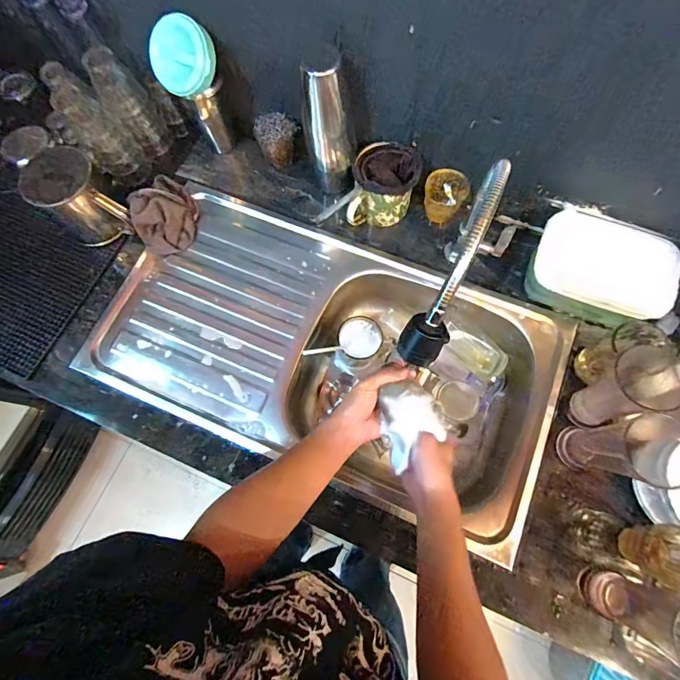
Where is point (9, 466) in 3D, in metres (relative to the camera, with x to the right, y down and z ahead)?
(-0.957, 0.366, 1.161)

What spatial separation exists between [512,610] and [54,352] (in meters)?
0.81

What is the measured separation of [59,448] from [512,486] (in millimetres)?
1319

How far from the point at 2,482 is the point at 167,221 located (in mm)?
1017

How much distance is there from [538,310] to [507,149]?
0.26 metres

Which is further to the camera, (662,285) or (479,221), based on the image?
(662,285)

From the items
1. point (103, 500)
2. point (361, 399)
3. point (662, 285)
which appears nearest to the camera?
point (361, 399)

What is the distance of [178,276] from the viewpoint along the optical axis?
725mm

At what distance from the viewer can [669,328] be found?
0.66 m

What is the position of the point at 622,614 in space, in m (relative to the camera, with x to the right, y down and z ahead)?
(0.371, 0.361, 0.527)

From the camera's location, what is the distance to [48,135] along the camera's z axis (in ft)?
2.21

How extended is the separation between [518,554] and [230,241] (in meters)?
0.70

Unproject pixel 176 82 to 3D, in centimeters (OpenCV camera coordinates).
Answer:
(-26.3, -41.4, 64.5)

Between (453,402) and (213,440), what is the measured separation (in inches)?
15.76

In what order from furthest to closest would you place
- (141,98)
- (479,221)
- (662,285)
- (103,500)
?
(103,500)
(141,98)
(662,285)
(479,221)

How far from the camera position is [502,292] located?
0.69 meters

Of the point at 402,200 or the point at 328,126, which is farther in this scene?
the point at 402,200

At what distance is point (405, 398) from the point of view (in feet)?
1.71

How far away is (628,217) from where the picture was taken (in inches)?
24.50

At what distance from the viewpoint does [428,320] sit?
0.43 m

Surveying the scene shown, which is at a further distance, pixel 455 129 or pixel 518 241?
pixel 518 241

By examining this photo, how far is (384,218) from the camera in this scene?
71.0cm

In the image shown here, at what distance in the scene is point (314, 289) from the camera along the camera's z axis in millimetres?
700
